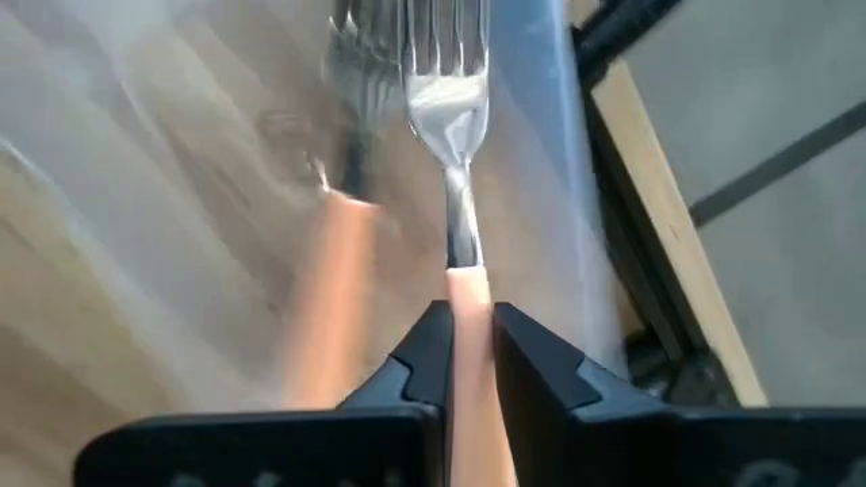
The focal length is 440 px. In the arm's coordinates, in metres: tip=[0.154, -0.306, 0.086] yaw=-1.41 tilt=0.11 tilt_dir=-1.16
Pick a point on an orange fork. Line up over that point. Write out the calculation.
Orange fork: pixel (453, 115)
Spot straight below the gripper: (442, 217)
Error right in the image ≈ -0.004 m
Error up in the image ≈ 0.047 m
Image right, in the arm's axes = (cos(yaw), sin(yaw)) = (cos(-1.41), sin(-1.41)) = (0.160, -0.987)
Image up, in the arm's axes = (-sin(yaw), cos(yaw)) = (0.987, 0.160)
Move = error right · image right + error up · image up = -0.004 · (0.160, -0.987) + 0.047 · (0.987, 0.160) = (0.046, 0.011) m
New position = tip + move = (0.154, -0.306) + (0.046, 0.011) = (0.200, -0.295) m
Distance to move = √(0.046² + 0.011²) = 0.047 m
Lined up already (within 0.02 m)? 0.047 ≥ 0.02, so no
